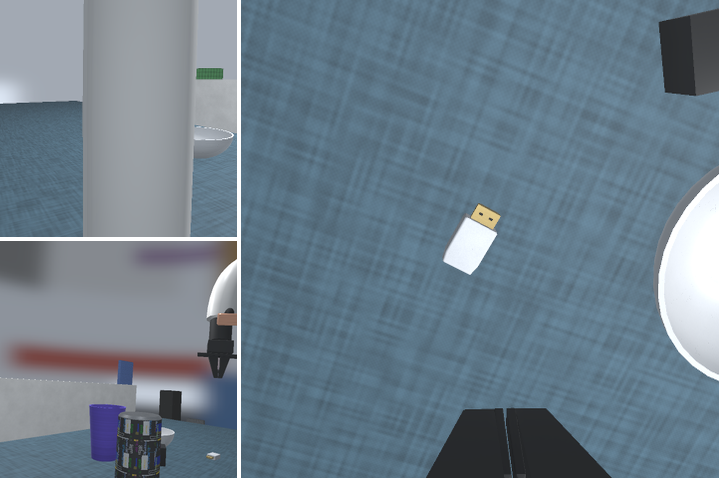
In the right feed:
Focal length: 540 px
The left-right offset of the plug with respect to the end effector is 0.2 cm to the left.
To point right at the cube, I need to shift 10.8 cm to the right and 7.3 cm up.
